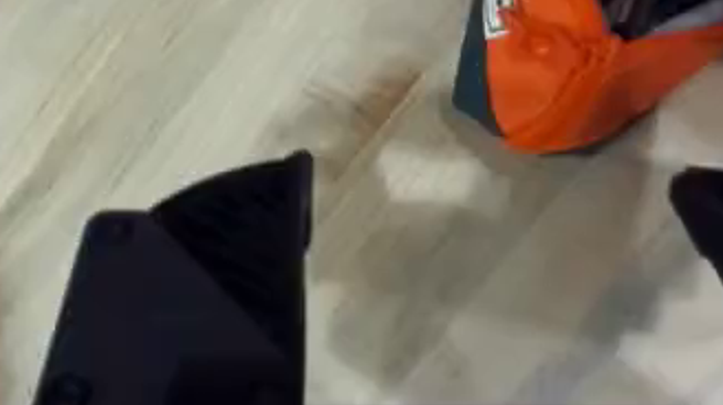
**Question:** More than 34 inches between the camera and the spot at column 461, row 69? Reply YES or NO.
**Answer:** NO.

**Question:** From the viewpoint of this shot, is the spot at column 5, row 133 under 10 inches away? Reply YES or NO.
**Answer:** NO.

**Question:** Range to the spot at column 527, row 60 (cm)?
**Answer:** 34.4

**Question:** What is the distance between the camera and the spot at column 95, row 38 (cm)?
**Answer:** 43.5

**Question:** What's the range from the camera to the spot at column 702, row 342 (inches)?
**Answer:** 15.9

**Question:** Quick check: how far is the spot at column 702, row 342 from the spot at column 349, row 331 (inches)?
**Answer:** 6.7

